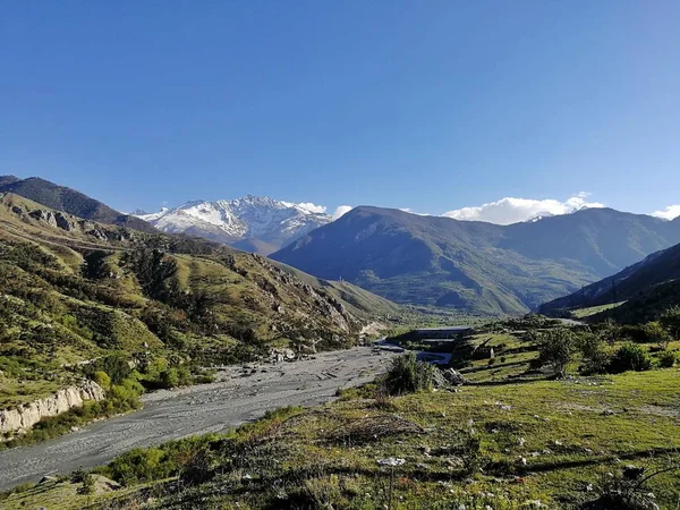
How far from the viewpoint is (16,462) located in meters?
48.9

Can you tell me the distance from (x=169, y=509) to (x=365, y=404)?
16592 millimetres

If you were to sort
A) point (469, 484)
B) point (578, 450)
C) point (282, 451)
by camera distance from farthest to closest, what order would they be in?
point (282, 451), point (578, 450), point (469, 484)

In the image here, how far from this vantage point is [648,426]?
16.8 metres

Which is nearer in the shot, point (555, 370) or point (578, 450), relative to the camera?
point (578, 450)

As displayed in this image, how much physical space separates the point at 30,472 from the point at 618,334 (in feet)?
267

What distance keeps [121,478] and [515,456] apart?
34.9 m

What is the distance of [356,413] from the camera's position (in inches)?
965

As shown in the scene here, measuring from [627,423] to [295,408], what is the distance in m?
52.1

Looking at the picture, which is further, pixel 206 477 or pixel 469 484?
pixel 206 477

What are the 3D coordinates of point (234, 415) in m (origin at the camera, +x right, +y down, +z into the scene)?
(-17.08, 25.85, 67.75)

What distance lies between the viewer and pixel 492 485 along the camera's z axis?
12.0m

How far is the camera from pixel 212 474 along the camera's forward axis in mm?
16375

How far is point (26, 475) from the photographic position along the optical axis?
146ft

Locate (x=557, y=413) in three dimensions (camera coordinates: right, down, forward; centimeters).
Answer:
(1065, 776, 2062)

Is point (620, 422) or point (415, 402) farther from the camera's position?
point (415, 402)

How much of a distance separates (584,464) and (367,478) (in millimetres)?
6887

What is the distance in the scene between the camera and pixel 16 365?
75.7m

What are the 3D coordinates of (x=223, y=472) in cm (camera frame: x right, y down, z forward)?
(-447, 835, 1617)

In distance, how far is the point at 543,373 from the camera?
150ft

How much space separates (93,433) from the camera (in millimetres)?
60781

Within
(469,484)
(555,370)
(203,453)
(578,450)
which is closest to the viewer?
(469,484)

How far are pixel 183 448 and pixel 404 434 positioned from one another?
36.4 metres
